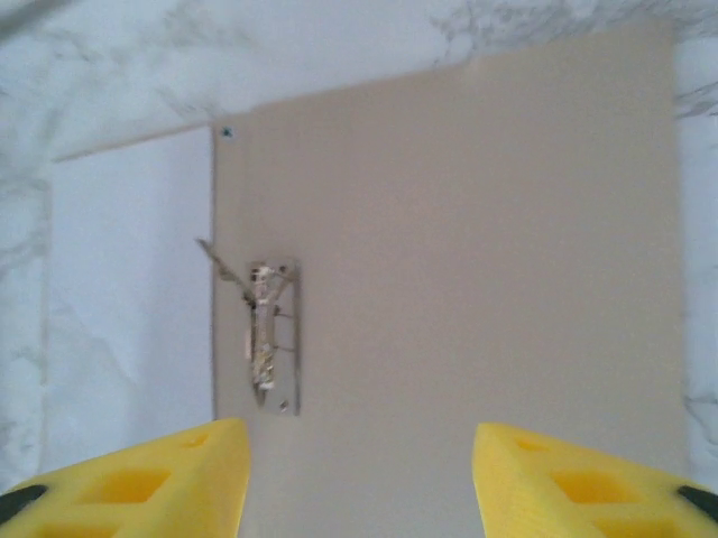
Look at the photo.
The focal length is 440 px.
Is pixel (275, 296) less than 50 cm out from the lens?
Yes.

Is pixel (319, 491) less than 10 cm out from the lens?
No.

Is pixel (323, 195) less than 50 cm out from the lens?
Yes.

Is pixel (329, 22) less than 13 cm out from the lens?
No.

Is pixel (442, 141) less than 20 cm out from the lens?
No.

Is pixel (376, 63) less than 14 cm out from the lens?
No.

